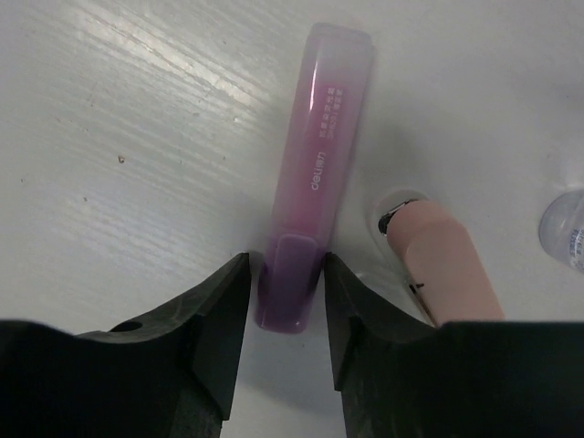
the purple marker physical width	0.025 meters
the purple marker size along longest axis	0.119 meters
